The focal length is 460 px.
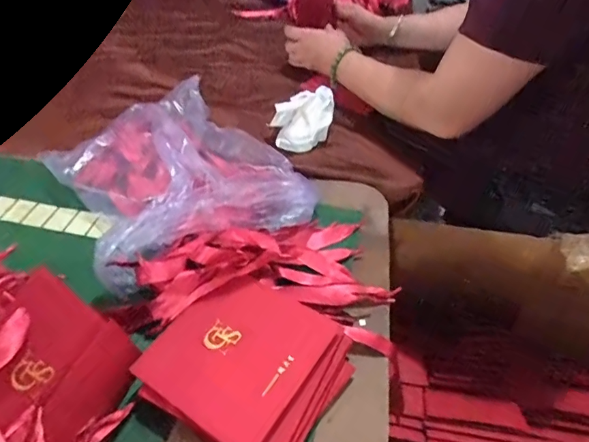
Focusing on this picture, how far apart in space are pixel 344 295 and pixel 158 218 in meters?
0.210

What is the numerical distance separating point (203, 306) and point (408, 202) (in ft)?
1.106

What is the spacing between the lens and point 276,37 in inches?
39.88

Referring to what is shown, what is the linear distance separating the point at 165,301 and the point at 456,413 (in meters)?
0.485

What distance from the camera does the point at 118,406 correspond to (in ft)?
1.330

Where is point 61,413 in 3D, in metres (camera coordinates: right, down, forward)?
(-0.187, 0.154, 0.371)

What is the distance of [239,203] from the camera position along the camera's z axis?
1.666ft

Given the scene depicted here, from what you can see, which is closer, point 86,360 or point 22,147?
point 86,360

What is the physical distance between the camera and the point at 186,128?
0.669 meters

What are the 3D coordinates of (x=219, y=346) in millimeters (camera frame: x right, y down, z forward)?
(-68, 115, 423)

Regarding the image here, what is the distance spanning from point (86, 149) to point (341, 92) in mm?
408

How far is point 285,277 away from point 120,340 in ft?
0.595

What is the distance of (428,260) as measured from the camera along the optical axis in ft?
2.397

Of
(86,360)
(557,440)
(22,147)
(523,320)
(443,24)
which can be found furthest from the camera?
(22,147)

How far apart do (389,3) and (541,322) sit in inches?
32.47

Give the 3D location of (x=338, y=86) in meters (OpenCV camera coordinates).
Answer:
(0.075, -0.229, 0.784)

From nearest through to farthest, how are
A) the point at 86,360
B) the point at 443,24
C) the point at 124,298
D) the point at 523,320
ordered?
1. the point at 86,360
2. the point at 124,298
3. the point at 523,320
4. the point at 443,24

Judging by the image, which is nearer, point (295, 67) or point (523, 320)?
point (523, 320)

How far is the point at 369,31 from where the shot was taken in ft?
3.252

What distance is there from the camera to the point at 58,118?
43.99 inches

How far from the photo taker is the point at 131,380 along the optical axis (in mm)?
413

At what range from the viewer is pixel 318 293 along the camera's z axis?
487 millimetres

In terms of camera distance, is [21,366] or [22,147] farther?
[22,147]
